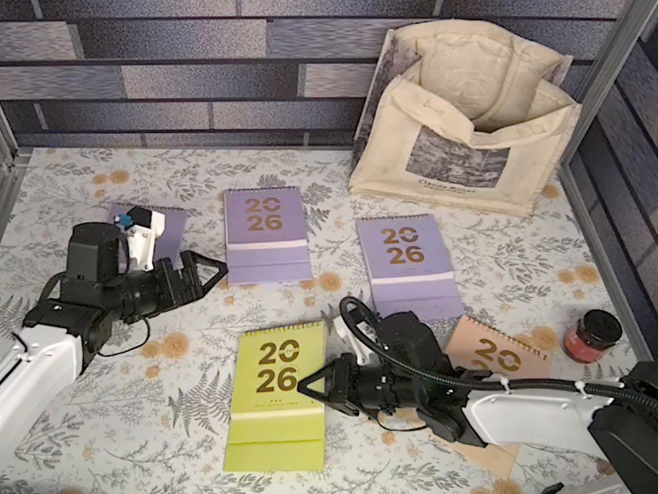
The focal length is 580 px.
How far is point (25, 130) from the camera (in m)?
1.238
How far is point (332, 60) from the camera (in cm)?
111.3
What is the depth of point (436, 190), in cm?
111.2
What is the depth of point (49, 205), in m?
1.144
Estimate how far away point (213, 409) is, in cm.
88.6
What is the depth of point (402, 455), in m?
0.845
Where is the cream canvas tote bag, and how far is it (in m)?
(470, 112), 1.150 m
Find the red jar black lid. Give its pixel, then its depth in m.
(590, 335), 0.879 m
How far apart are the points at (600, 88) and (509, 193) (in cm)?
27.3
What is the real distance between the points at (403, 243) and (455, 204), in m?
0.154
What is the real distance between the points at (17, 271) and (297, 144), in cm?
62.8
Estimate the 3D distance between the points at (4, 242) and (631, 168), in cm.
116.3
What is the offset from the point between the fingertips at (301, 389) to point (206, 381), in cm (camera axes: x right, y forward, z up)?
-14.5, 6.1, -0.6
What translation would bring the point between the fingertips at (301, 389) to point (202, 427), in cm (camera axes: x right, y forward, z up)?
-14.7, 1.4, -6.1
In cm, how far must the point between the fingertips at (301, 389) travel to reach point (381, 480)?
16.6
